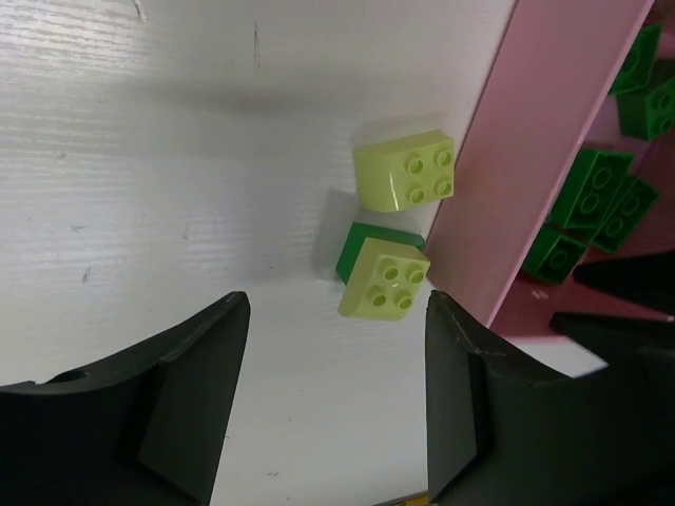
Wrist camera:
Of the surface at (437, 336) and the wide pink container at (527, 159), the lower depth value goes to the surface at (437, 336).
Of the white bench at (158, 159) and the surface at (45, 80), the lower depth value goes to the surface at (45, 80).
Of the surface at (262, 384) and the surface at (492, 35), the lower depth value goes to the surface at (492, 35).
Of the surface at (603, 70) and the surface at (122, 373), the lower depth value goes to the surface at (122, 373).
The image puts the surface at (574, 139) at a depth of 160 mm.
